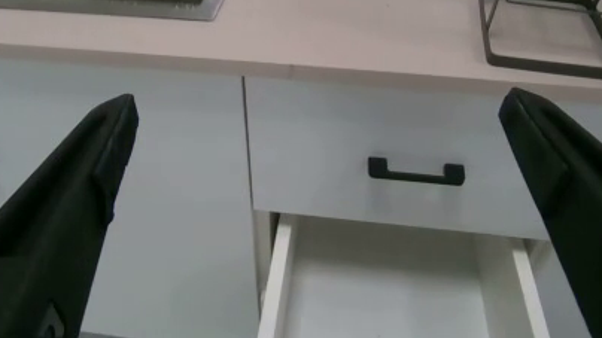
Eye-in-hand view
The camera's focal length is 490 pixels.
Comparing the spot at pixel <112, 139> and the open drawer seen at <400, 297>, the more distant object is the open drawer seen at <400, 297>.
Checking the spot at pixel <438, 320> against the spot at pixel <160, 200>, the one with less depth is the spot at pixel <160, 200>.
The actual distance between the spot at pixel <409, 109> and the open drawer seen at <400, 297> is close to 347 mm.
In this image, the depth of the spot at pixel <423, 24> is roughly 488 mm.
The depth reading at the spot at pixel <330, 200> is 573 mm.
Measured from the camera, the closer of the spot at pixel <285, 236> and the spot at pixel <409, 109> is the spot at pixel <409, 109>.
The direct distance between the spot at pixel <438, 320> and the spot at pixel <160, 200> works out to 414 mm.
